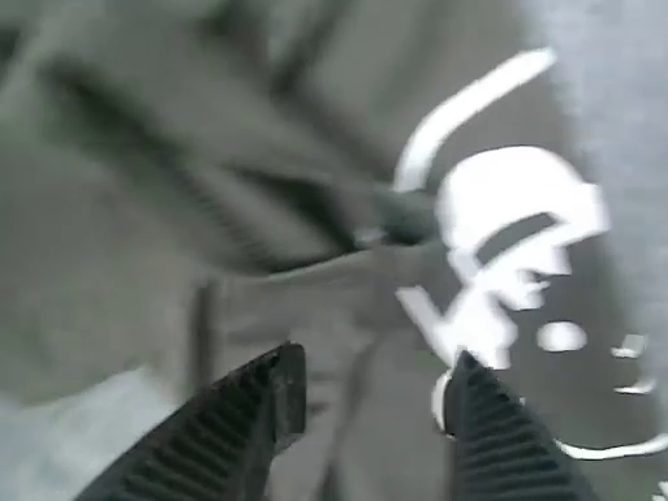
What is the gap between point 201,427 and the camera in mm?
101

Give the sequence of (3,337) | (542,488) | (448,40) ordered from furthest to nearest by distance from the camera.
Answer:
(3,337) → (448,40) → (542,488)

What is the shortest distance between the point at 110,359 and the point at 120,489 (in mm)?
108

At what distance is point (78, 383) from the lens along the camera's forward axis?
0.19m

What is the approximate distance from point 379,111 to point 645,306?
111 millimetres

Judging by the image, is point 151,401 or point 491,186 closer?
point 491,186

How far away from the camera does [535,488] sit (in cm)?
8.7

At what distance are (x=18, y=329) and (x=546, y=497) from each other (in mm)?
164

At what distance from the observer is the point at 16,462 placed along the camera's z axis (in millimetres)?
201

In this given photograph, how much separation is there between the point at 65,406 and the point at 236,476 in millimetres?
127

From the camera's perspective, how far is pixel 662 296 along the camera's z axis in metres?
0.19

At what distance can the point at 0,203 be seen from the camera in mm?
172

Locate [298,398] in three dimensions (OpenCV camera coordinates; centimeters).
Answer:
(-0.8, 3.2, 12.6)

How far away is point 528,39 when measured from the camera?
0.16m

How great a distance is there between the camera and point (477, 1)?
15.8cm

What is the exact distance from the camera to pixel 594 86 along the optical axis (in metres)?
0.17

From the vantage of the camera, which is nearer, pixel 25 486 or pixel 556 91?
pixel 556 91

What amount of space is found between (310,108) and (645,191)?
0.11 meters

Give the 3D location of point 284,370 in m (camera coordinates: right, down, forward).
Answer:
(-0.010, 0.025, 0.123)

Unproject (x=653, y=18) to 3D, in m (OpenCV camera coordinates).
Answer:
(0.091, -0.066, 0.168)

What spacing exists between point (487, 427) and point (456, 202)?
3.05 inches

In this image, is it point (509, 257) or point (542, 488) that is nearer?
point (542, 488)

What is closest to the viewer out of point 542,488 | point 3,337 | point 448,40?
point 542,488
